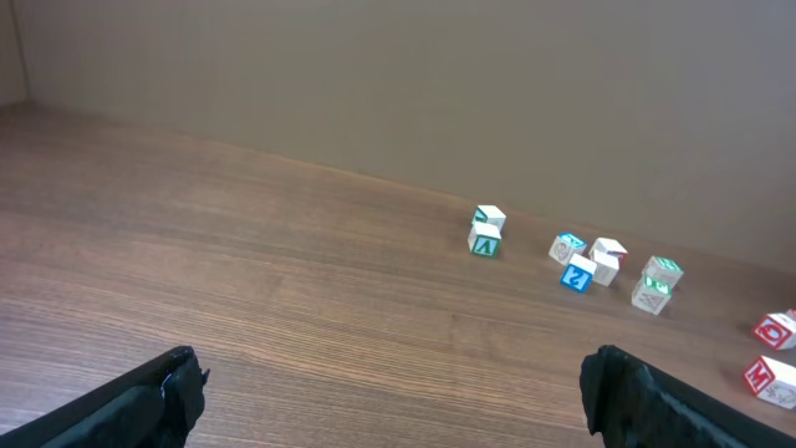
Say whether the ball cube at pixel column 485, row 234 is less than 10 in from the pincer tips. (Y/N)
N

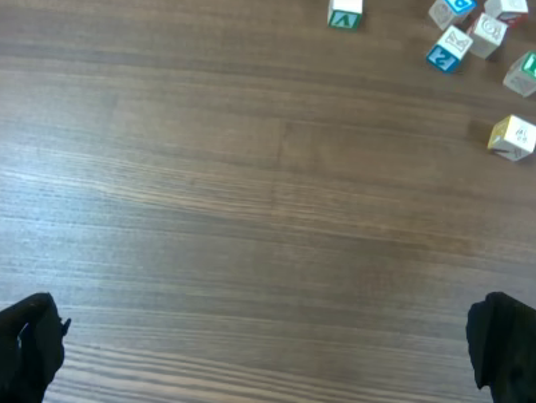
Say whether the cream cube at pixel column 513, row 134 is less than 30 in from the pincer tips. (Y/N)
Y

